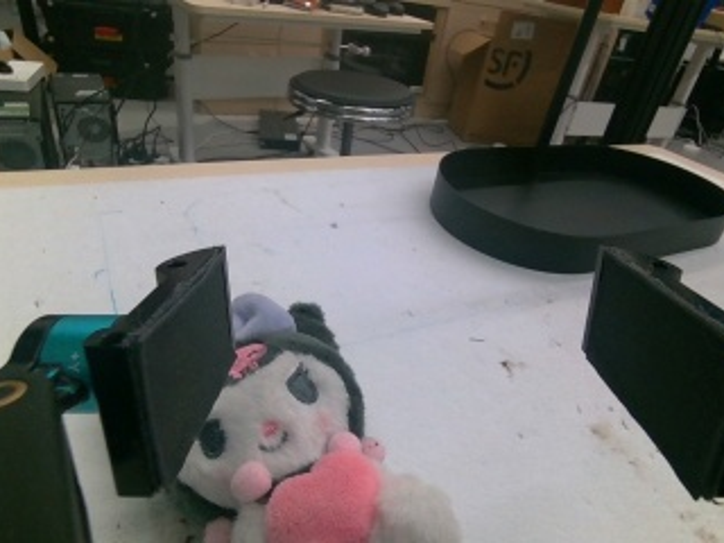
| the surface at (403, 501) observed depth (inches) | 5 |
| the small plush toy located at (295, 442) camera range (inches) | 5 |
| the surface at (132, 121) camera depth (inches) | 84 |
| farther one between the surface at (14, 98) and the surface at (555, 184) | surface at (14, 98) |
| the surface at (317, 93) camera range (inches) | 43 |
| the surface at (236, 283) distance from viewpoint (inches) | 11 |
